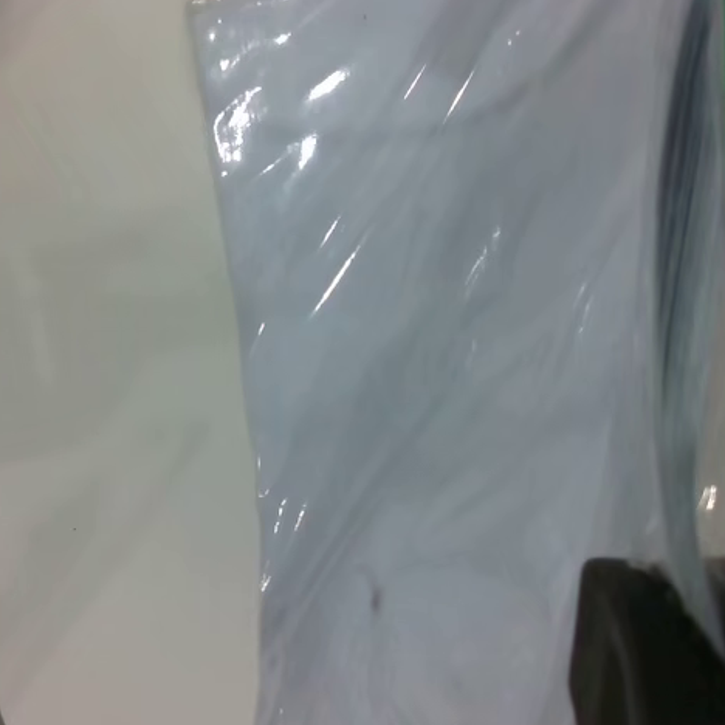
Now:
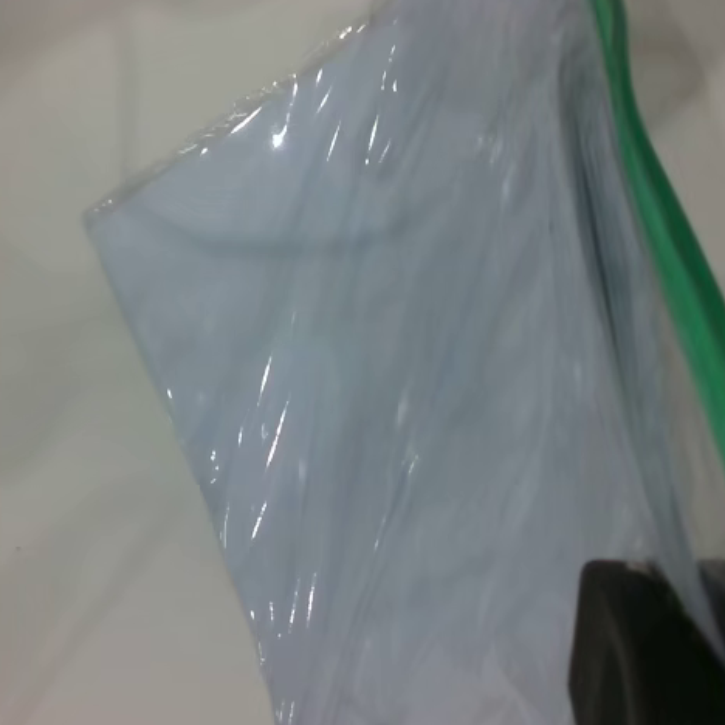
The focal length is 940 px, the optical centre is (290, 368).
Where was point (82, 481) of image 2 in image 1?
[145, 462]
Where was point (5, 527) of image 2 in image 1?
[60, 505]
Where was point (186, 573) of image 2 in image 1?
[255, 569]
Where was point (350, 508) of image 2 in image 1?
[440, 513]
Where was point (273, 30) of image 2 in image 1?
out of view
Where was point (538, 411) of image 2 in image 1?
[658, 422]
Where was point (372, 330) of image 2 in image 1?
[472, 322]
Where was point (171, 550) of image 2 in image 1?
[239, 543]
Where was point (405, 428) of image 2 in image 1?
[504, 430]
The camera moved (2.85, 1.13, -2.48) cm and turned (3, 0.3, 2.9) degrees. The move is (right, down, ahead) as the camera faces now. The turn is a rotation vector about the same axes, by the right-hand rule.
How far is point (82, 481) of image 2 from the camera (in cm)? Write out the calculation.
In image 1: (145, 462)
Lens distortion: small
With the camera's turn undone = (145, 462) rotated by (-3, -0.3, -2.9) degrees = (145, 520)
Parallax in x = 145 − 82 = 63 px
Pixels from centre = 145 − 290 = -145 px
Depth = (focal length × move right − pixels from centre × move ahead) ÷ parallax = (940 × 2.85 − (-145) × (-2.48)) ÷ 63 = (2679 − 359.6) ÷ 63 = 2319.4 ÷ 63 = 36.8 cm
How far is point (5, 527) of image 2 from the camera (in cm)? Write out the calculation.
In image 1: (60, 505)
Lens distortion: small
With the camera's turn undone = (60, 505) rotated by (-3, -0.3, -2.9) degrees = (61, 568)
Parallax in x = 61 − 5 = 56 px
Pixels from centre = 61 − 290 = -229 px
Depth = (focal length × move right − pixels from centre × move ahead) ÷ parallax = (940 × 2.85 − (-229) × (-2.48)) ÷ 56 = (2679 − 567.92) ÷ 56 = 2111.08 ÷ 56 = 37.7 cm
